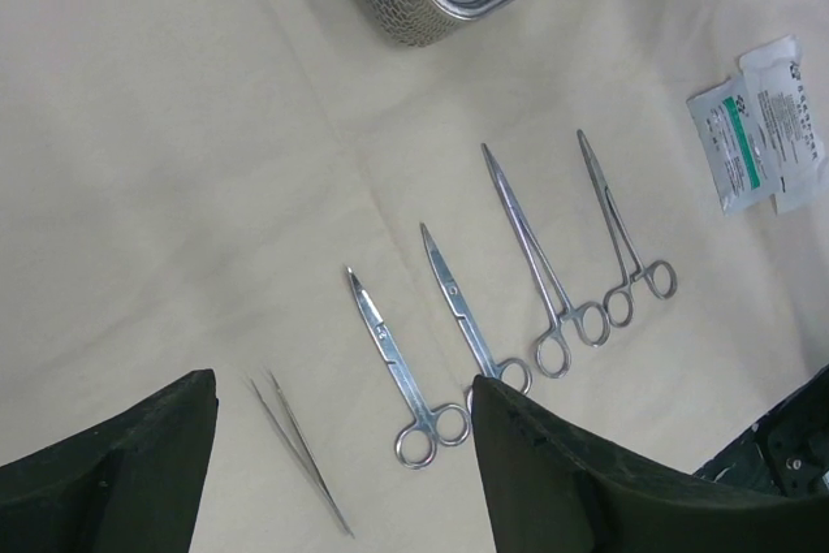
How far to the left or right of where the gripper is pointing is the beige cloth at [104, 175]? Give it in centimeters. Left: 12.5 cm
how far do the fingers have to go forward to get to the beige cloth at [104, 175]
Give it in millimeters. 161 mm
